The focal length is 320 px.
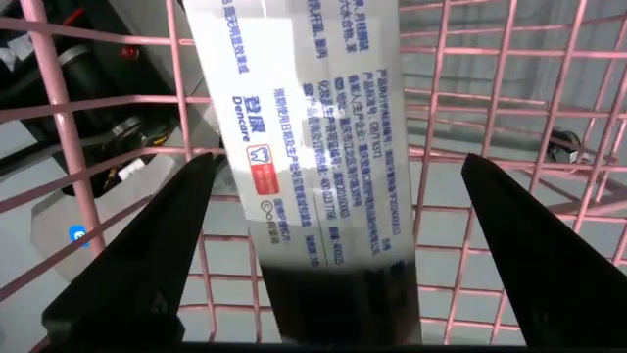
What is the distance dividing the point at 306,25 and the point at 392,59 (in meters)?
0.019

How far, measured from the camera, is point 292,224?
7.6 centimetres

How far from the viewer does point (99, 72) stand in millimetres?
543

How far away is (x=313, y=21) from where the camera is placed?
2.39 inches

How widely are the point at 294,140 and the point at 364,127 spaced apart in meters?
0.015

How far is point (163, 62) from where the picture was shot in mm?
516

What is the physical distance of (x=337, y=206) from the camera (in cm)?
7.4

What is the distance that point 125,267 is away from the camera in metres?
0.073

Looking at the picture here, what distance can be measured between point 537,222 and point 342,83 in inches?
2.68

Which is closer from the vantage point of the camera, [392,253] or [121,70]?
[392,253]

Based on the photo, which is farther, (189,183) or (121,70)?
(121,70)

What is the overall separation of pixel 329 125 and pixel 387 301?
49mm

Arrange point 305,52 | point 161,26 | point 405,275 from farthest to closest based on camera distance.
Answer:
point 161,26 > point 405,275 > point 305,52

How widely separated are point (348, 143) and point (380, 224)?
2.2 cm

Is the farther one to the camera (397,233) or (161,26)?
(161,26)

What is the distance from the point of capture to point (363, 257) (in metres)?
0.079

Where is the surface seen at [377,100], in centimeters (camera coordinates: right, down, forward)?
(1.5, -1.6, 6.8)

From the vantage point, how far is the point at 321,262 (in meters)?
0.079

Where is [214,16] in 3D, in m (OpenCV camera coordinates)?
(-0.018, -0.032, 0.062)

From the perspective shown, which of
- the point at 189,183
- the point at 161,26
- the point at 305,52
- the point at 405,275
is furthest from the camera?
the point at 161,26

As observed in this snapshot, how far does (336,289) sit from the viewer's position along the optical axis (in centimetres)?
8.1

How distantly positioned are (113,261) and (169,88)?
20.42 inches

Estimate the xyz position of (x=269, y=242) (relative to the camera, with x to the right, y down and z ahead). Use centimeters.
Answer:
(-1.0, 1.6, 7.9)
